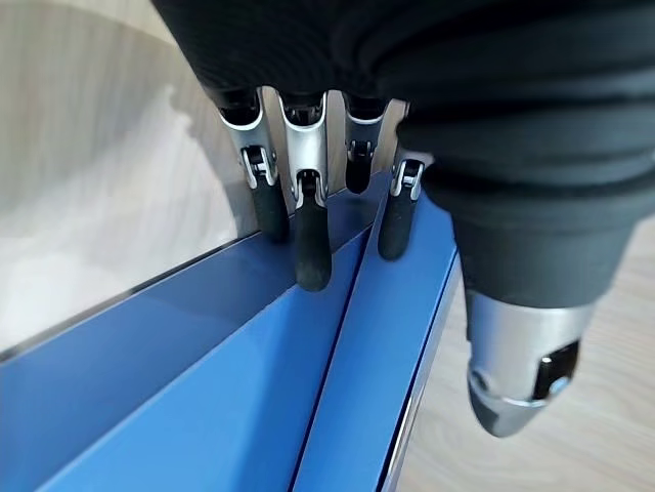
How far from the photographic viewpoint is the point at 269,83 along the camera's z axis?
8.1cm

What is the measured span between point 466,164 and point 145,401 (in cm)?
9.9

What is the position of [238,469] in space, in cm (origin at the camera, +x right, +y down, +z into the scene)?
(-4.0, 8.7, 13.6)

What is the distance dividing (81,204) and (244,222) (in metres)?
0.073

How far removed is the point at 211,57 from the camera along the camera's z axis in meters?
0.077

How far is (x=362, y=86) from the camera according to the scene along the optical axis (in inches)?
2.80

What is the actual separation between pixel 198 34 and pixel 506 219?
0.075 metres

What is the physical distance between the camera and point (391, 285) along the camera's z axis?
16.3cm

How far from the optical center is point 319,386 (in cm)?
18.1

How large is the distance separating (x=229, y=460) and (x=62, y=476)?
0.217 feet

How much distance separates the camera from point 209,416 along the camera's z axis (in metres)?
0.109

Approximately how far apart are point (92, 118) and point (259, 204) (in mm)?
66

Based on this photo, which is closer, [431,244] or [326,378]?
[431,244]

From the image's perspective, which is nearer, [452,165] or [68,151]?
[452,165]

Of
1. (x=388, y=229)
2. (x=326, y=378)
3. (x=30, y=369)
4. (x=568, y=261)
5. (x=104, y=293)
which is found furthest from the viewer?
(x=326, y=378)

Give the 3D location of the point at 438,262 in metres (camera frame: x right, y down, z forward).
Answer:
(0.050, -0.001, 0.153)

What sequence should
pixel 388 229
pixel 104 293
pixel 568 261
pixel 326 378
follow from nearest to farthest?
pixel 568 261, pixel 104 293, pixel 388 229, pixel 326 378

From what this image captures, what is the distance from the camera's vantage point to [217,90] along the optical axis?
0.303ft

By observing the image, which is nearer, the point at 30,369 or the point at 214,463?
the point at 30,369

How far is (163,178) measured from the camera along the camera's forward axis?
0.400 feet

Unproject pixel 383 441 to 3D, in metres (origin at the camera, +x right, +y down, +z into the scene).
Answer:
(0.025, 0.088, 0.160)

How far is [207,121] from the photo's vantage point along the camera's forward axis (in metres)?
0.130

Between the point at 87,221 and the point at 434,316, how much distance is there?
14.3cm
